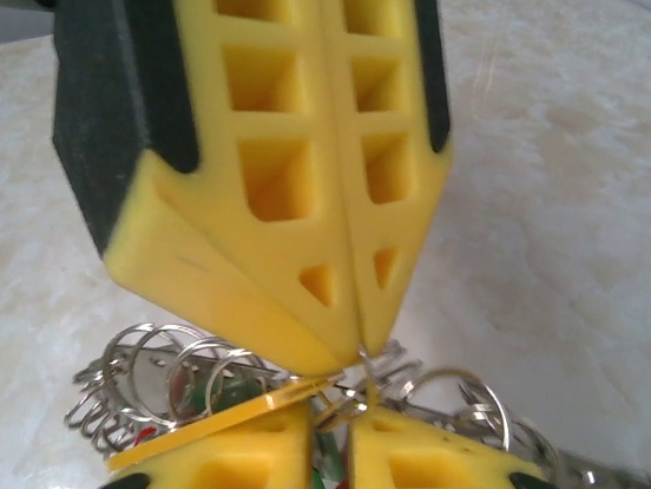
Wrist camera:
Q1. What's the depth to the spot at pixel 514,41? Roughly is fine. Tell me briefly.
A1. 44 cm or so.

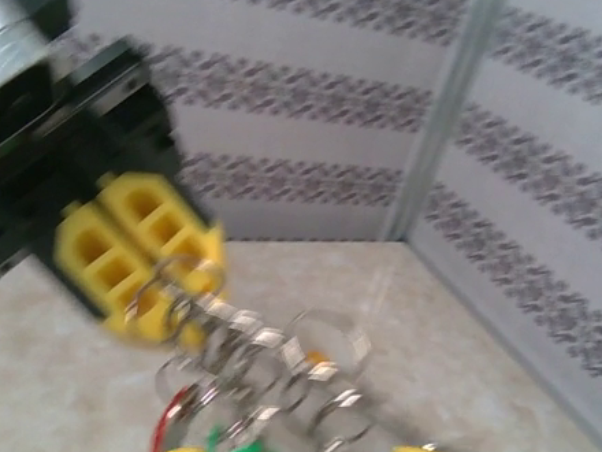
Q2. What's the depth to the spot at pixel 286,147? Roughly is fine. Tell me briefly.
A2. 80 cm or so.

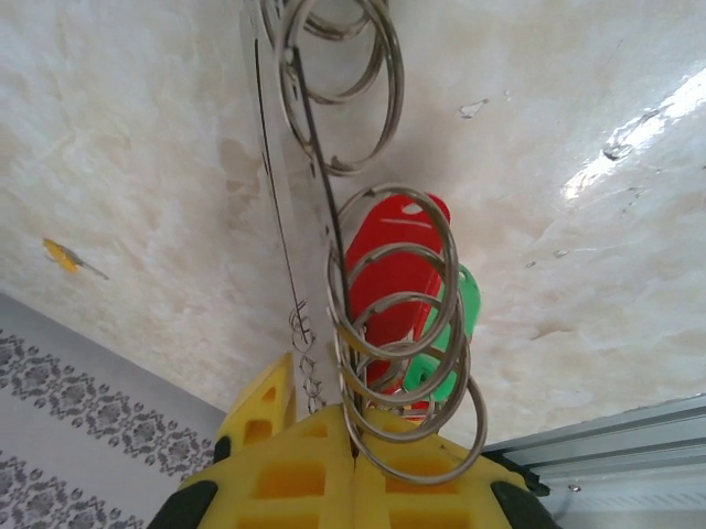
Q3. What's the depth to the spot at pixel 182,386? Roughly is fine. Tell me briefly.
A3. 64 cm or so.

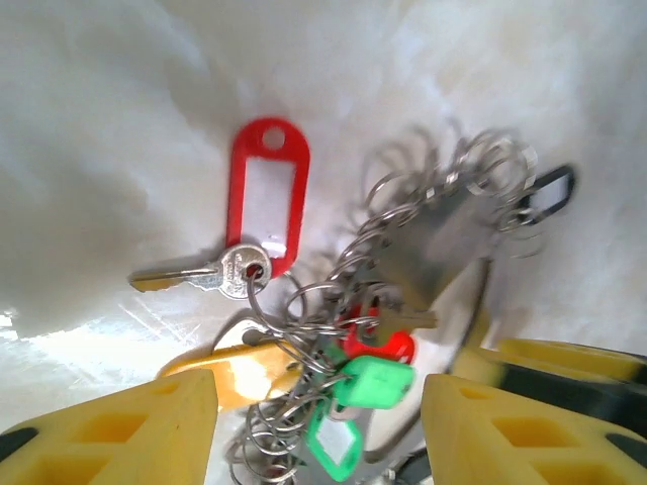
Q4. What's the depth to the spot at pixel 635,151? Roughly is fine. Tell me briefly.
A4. 24 cm or so.

